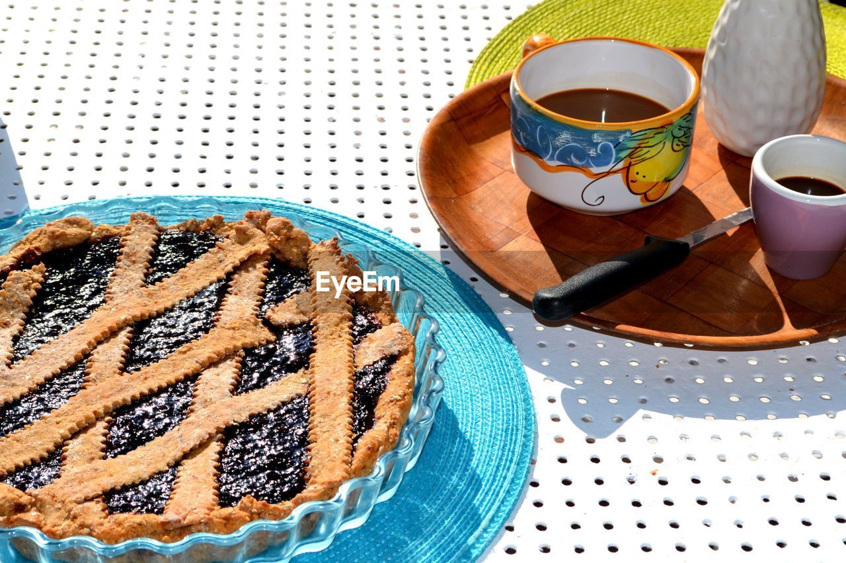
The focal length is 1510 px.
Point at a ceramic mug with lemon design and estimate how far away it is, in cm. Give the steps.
Position in the image: (603, 145)
Endpoints: (511, 132), (695, 118)
Apparent span = sqrt((695 - 511)**2 + (132 - 118)**2) = 185 px
Real span ~ 11.3 cm
Distance from the camera = focal length * real span / apparent span = 1510 * 11.3 / 185 = 92.2 cm
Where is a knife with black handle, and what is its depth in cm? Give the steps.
Position in the image: (625, 271)
Endpoints: (535, 312), (751, 214)
Apparent span = sqrt((751 - 535)**2 + (312 - 214)**2) = 237 px
Real span ~ 13.5 cm
Distance from the camera = focal length * real span / apparent span = 1510 * 13.5 / 237 = 86.0 cm
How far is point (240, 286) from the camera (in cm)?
86.3
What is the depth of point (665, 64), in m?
0.950
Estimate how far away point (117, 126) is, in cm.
103.5
